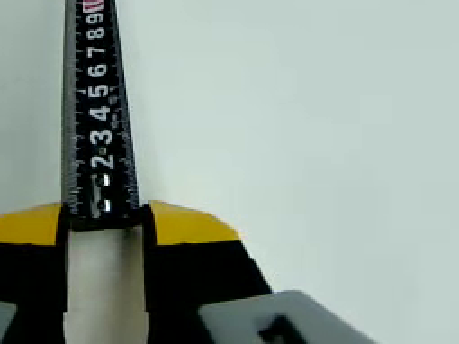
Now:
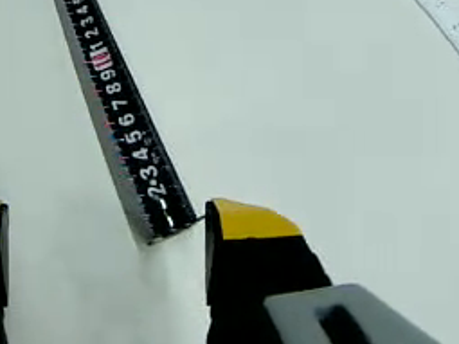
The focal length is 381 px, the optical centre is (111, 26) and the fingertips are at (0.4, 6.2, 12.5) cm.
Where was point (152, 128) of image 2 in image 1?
[121, 85]
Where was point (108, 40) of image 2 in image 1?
out of view
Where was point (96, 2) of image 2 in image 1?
out of view
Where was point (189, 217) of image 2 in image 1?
[130, 205]
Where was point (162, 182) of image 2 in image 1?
[114, 153]
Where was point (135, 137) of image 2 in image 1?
[100, 92]
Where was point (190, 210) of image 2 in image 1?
[134, 196]
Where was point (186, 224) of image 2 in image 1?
[124, 215]
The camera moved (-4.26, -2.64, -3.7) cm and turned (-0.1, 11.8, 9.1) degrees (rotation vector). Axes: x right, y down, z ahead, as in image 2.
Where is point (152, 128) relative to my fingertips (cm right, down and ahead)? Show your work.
Match in image 1: (121, 85)
Lens distortion: small
Without the rotation = (121, 85) rotated by (0.1, -11.8, -9.1) degrees = (52, 89)
Parallax in x = 52 − 152 = -100 px
Pixels from centre = 52 − 111 = -59 px
Depth = (focal length × move right − pixels from centre × move ahead) ÷ parallax = (381 × (-4.26) − (-59) × (-3.7)) ÷ (-100) = (-1623.06 − 218.3) ÷ (-100) = -1841.36 ÷ (-100) = 18.4 cm
Right of the camera ≈ 2.0 cm
Down from the camera ≈ 5.1 cm
Offset = (right, down, depth) − fingertips = (2.0, 5.1, 18.4) − (0.4, 6.2, 12.5) = (1.6, -1.1, 5.9) cm
Would the fingertips close on that exact spot? no
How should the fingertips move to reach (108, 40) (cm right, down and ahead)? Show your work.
Match in image 1: out of view, so can't triangulate
Depth by eye ≈ 22.0 cm
Right of the camera = (x − centre x) × depth ÷ focal length = (108 − 111) × 22.0 ÷ 381 = -0.2 cm
Down from the camera = (y − centre y) × depth ÷ focal length = (40 − 26) × 22.0 ÷ 381 = 0.8 cm
Offset = (right, down, depth) − fingertips = (-0.2, 0.8, 22.0) − (0.4, 6.2, 12.5) = (-0.6, -5.4, 9.5) cm
Would the fingertips close on that exact spot? no
